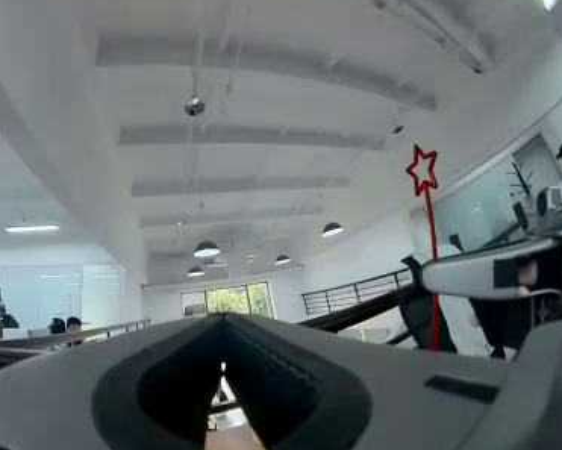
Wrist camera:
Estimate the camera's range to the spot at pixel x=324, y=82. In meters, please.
~2.78 metres

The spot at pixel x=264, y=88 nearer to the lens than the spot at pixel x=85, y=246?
yes

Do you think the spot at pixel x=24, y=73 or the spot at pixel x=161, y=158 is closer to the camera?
the spot at pixel x=24, y=73

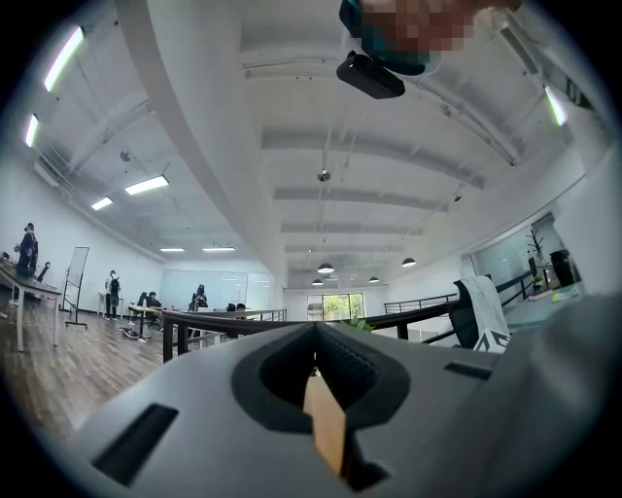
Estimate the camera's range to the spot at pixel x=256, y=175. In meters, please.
~2.29 metres

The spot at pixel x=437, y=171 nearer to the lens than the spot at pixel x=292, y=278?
yes

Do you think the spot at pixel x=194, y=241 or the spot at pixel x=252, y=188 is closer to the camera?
the spot at pixel x=252, y=188

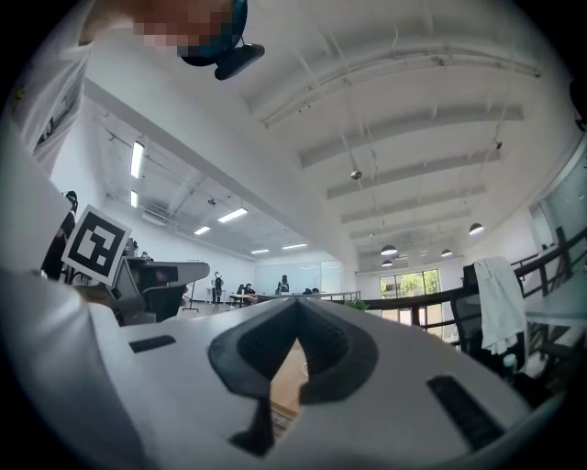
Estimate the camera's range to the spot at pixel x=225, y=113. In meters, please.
~1.31 metres

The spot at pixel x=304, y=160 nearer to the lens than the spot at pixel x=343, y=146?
no

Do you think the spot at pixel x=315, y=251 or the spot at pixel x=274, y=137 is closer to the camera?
the spot at pixel x=274, y=137

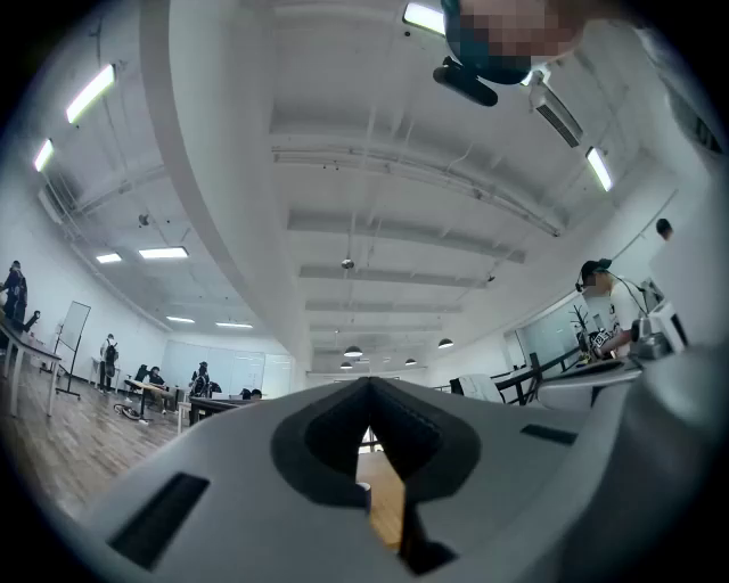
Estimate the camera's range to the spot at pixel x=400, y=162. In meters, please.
~1.76 metres

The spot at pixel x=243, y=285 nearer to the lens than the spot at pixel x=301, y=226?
yes

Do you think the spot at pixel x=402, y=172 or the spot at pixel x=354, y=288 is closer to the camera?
the spot at pixel x=402, y=172

